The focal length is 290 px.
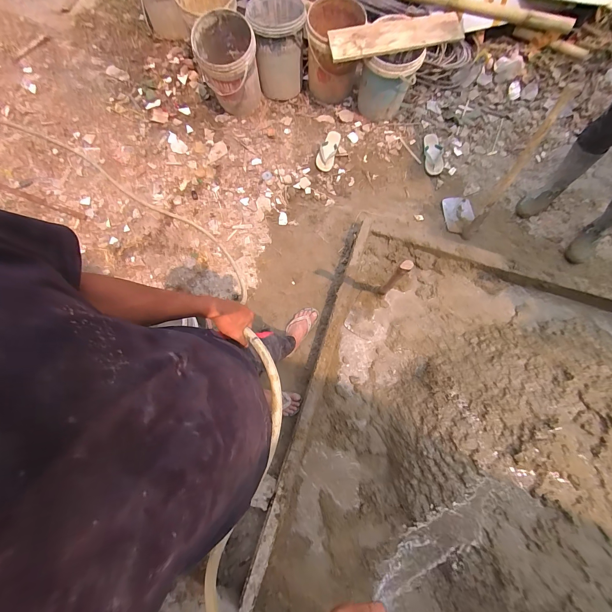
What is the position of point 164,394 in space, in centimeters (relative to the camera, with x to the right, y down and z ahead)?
(-12.5, 7.8, 25.4)

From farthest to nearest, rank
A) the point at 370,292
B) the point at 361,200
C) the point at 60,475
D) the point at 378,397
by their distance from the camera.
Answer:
the point at 361,200, the point at 370,292, the point at 378,397, the point at 60,475

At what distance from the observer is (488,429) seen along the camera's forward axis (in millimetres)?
1031

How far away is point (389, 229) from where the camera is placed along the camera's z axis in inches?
56.68

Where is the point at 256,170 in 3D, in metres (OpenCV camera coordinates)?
(-0.283, -0.770, 1.637)

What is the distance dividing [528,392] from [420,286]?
60.9 cm

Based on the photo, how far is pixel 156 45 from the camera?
6.028ft

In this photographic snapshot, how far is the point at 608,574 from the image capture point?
2.798 feet

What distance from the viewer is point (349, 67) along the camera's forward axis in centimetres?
146.9

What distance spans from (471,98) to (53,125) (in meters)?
2.43

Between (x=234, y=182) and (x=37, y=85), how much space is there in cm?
138.4

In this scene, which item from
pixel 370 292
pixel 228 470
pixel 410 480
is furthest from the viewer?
pixel 370 292

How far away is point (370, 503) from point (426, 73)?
2316 mm

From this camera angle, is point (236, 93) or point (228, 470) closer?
point (228, 470)

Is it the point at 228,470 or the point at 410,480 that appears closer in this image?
the point at 228,470

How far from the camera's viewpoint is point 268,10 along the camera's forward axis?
59.41 inches

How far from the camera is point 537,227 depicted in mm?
1560

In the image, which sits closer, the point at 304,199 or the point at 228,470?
the point at 228,470

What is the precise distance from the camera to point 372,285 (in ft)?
4.79

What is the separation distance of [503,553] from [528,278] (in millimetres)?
1102

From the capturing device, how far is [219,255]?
151.2 centimetres

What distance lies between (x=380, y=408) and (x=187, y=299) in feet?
3.37

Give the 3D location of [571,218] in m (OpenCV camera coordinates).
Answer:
(1.436, -0.471, 1.557)
